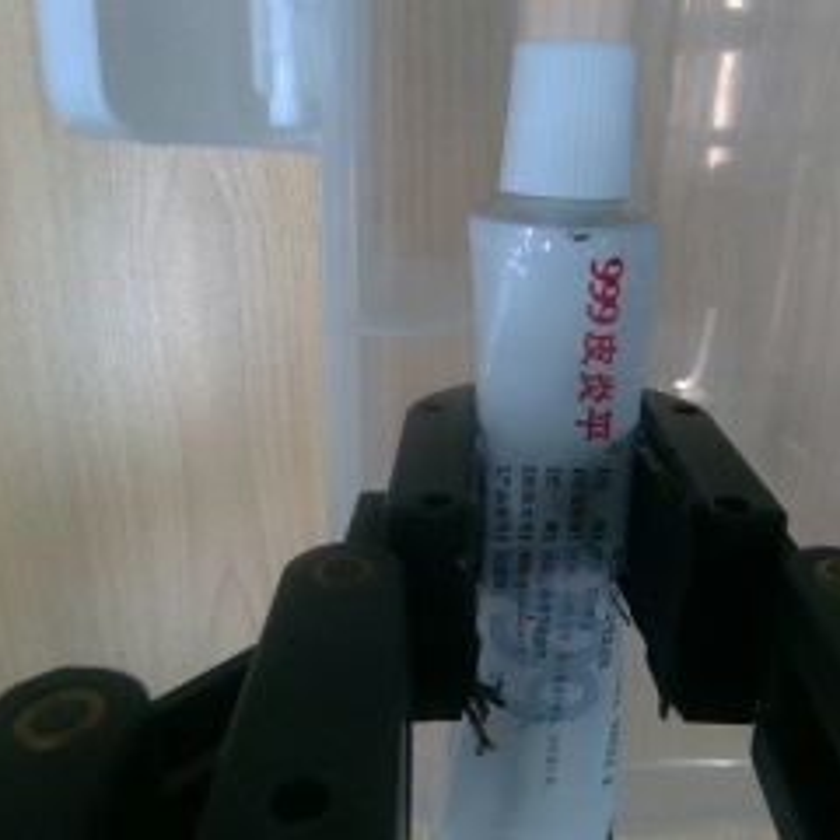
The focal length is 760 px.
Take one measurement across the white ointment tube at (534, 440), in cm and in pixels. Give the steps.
Physical size ~ 1.8 cm
Endpoints: (480, 438), (630, 446)
Apparent size = sqrt((630 - 480)**2 + (446 - 438)**2) = 150 px
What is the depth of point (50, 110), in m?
0.195
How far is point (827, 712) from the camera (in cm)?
6.0
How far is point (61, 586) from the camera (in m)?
0.237
